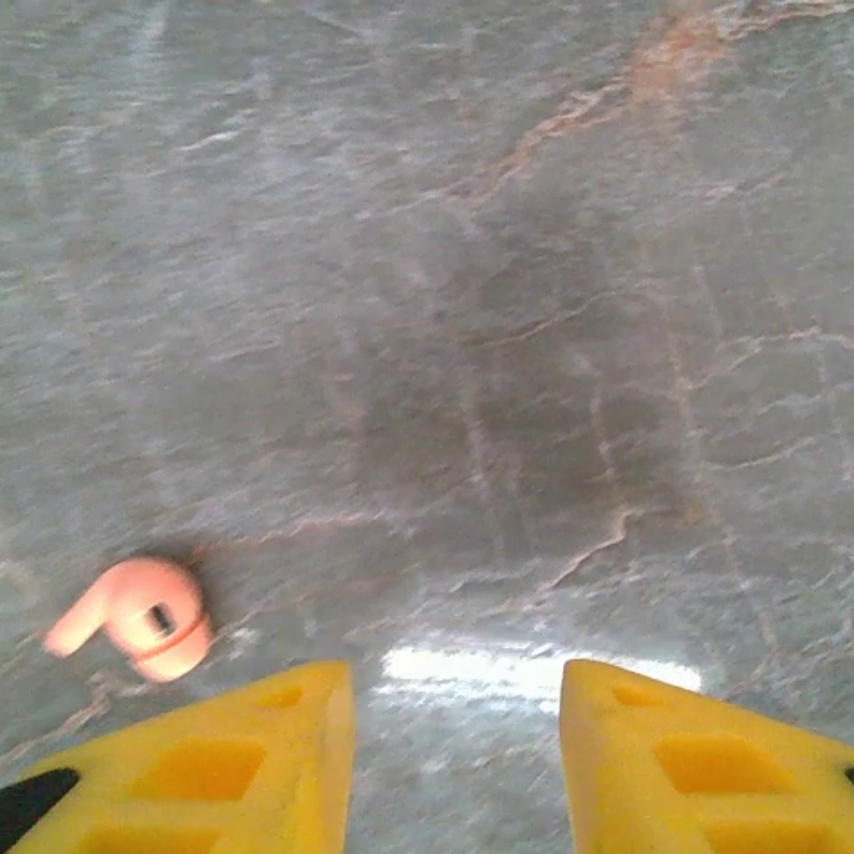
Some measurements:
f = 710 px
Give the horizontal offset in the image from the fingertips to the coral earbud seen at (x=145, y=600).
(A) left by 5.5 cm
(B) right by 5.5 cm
A

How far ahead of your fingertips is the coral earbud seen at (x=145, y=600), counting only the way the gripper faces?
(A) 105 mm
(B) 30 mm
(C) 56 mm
B

